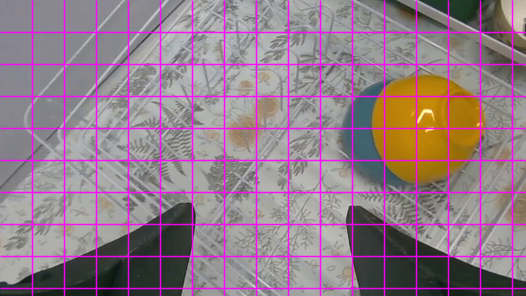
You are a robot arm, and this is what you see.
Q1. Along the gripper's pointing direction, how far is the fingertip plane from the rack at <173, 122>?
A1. 250mm

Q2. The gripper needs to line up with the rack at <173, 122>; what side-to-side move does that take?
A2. left 127mm

